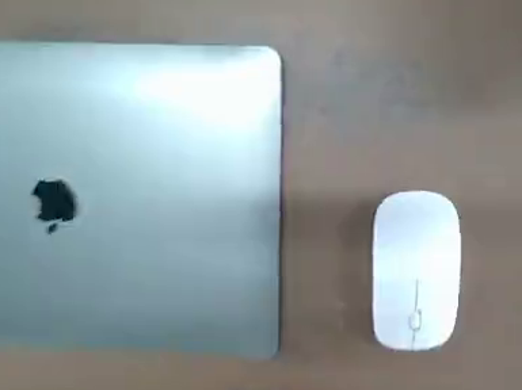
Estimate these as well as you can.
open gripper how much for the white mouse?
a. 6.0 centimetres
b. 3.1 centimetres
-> a
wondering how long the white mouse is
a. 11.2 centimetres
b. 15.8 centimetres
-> a
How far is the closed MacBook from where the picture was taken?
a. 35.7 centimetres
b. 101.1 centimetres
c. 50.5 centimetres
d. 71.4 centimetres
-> a
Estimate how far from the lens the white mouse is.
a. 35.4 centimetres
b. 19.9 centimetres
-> a
